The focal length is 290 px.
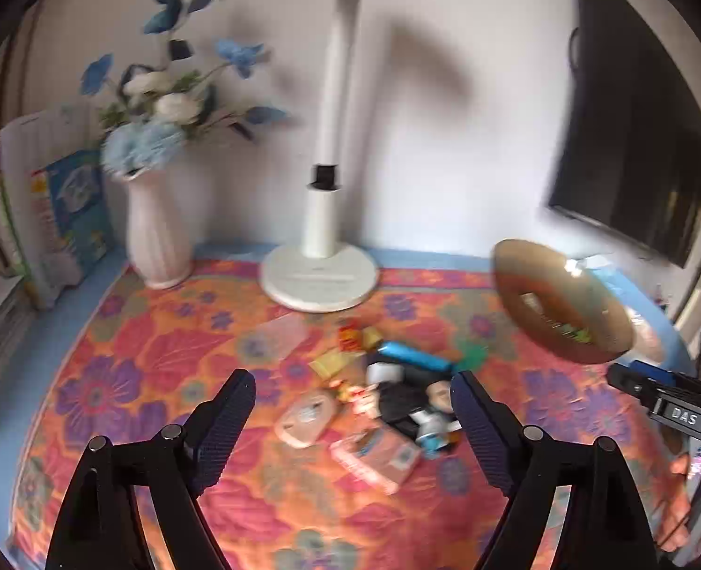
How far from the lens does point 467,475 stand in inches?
7.33

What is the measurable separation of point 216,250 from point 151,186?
0.17 meters

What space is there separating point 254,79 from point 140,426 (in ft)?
1.44

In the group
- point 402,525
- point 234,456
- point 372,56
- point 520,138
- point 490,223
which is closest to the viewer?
point 402,525

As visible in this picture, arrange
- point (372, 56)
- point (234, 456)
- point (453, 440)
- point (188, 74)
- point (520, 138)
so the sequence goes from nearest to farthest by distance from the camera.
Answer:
1. point (234, 456)
2. point (453, 440)
3. point (188, 74)
4. point (372, 56)
5. point (520, 138)

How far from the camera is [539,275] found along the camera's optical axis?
43.9cm

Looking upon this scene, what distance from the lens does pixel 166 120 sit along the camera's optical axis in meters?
0.22

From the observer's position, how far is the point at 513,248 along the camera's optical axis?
16.70 inches

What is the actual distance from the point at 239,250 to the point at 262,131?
7.39 inches

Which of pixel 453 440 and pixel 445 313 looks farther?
pixel 445 313

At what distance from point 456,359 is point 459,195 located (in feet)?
0.97

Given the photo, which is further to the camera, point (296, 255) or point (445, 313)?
point (296, 255)

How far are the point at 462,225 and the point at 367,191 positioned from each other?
18.8 centimetres

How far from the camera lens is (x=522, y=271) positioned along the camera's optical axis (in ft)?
1.44

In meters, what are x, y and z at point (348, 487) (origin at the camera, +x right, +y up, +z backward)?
(-0.002, -0.150, -0.176)

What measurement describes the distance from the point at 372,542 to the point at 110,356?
0.30 m

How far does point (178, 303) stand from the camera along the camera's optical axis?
30.7 centimetres

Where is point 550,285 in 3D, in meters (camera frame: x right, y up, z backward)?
(0.364, 0.003, -0.432)

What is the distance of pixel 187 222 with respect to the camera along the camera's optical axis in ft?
1.43

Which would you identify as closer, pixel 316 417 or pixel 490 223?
pixel 316 417

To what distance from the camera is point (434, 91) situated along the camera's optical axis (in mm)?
353

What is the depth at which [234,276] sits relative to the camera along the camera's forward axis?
1.203ft

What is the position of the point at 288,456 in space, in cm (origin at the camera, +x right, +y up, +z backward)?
(-4.8, -13.2, -19.1)
